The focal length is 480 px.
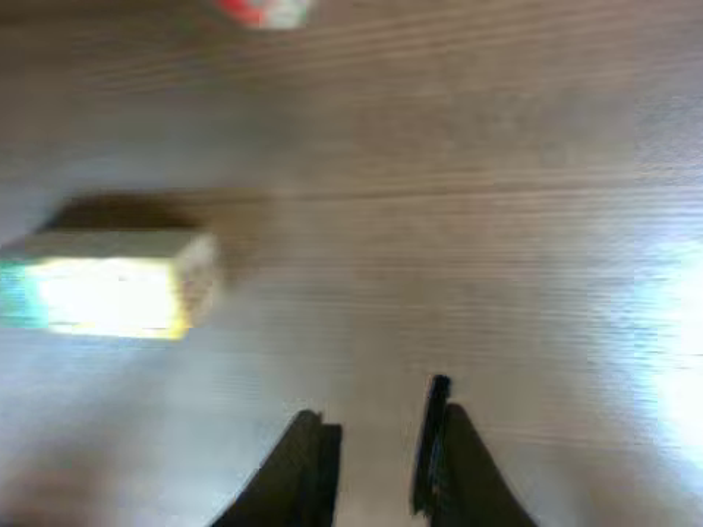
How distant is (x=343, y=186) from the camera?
6.75 inches

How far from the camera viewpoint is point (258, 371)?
221 mm

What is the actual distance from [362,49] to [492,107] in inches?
1.77

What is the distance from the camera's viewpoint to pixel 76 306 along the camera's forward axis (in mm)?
188

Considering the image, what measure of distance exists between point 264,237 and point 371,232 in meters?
0.044

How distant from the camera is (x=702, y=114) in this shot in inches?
5.35

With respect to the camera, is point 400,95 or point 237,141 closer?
point 400,95

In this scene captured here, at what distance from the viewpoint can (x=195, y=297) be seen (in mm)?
185

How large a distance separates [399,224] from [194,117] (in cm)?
8.5

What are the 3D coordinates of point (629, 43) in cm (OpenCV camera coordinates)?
(7.8, -6.2, 13.3)

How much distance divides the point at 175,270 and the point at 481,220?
11.0cm

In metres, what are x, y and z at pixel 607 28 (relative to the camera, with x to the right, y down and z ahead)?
(0.072, -0.066, 0.133)

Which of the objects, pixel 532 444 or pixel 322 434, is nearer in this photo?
pixel 322 434

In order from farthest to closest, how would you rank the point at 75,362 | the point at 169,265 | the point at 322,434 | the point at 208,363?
the point at 75,362 → the point at 208,363 → the point at 169,265 → the point at 322,434

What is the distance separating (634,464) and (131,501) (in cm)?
28.2

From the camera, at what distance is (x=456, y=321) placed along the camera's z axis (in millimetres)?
184

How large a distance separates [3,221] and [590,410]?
0.271m

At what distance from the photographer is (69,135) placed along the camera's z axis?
7.48 inches

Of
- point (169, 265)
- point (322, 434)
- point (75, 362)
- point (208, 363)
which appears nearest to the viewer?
point (322, 434)

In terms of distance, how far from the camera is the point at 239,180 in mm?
181

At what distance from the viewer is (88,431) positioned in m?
0.275

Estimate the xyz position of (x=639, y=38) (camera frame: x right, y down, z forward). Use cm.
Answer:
(8.0, -6.3, 13.2)

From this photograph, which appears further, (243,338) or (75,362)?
(75,362)
